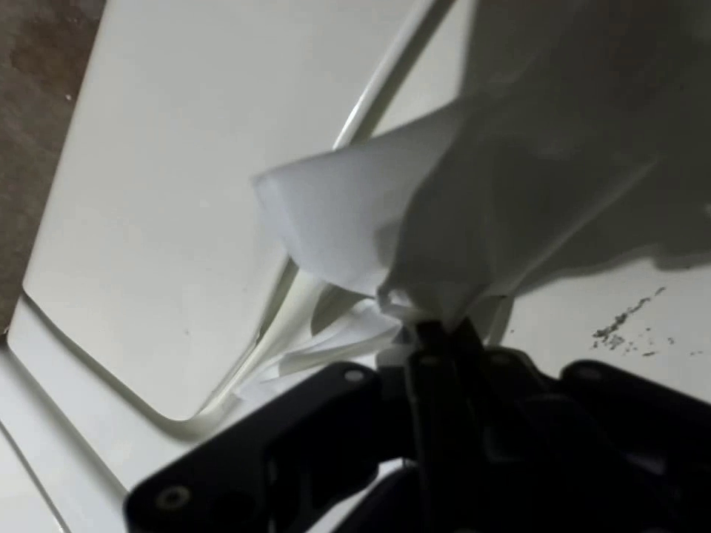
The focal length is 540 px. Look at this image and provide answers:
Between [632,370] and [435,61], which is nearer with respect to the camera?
[435,61]

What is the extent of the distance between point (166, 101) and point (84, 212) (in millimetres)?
82

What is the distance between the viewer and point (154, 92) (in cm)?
19.7

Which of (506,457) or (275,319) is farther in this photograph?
(275,319)

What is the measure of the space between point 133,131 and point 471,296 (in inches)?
5.70

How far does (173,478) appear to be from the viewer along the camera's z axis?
0.291 feet

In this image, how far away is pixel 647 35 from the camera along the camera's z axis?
5.31 inches

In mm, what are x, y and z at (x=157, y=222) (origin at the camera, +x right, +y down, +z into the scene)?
(-83, -18, 226)

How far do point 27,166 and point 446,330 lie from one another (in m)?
1.261

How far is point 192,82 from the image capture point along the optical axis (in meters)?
0.188

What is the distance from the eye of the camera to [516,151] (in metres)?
0.151

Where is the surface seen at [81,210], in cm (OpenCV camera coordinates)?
(-12.6, -2.6, 24.7)

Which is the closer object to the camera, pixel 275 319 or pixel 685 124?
pixel 685 124

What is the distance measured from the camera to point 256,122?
18.3 cm

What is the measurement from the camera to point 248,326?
0.754ft

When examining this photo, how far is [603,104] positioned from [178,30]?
0.134 meters

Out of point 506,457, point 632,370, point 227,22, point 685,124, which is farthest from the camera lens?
point 632,370

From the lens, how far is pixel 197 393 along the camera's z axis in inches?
10.36

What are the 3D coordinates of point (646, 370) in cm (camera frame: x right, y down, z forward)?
(10.7, 3.8, 20.4)

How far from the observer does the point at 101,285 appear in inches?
10.38

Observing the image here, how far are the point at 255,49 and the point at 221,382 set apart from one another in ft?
0.494

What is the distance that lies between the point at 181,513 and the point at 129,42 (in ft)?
0.557

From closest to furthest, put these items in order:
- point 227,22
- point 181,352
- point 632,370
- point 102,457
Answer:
point 227,22 < point 632,370 < point 181,352 < point 102,457
